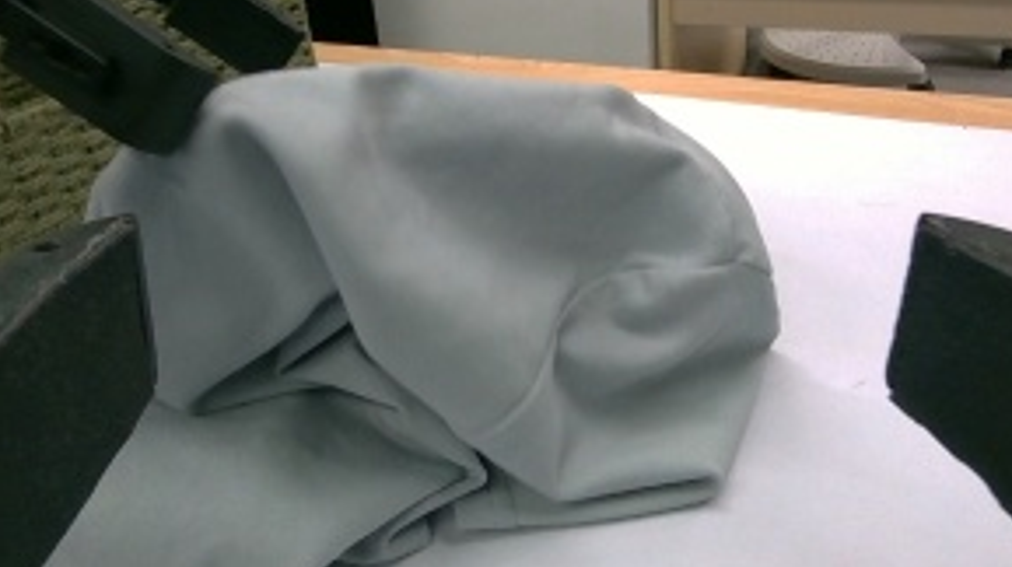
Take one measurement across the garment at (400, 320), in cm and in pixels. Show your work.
Real size ≈ 14.0 cm
Edge pixels: (400, 71), (400, 554)
Size in pixels = 554 - 71 = 483 px
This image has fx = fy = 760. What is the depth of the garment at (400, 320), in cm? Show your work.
Distance = focal length × real size / size in pixels = 760 × 14.0 / 483 = 22.0 cm
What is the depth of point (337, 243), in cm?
19.5
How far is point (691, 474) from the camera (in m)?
0.225
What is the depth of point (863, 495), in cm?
21.5
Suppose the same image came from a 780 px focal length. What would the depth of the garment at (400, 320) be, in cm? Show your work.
Distance = focal length × real size / size in pixels = 780 × 14.0 / 483 = 22.6 cm
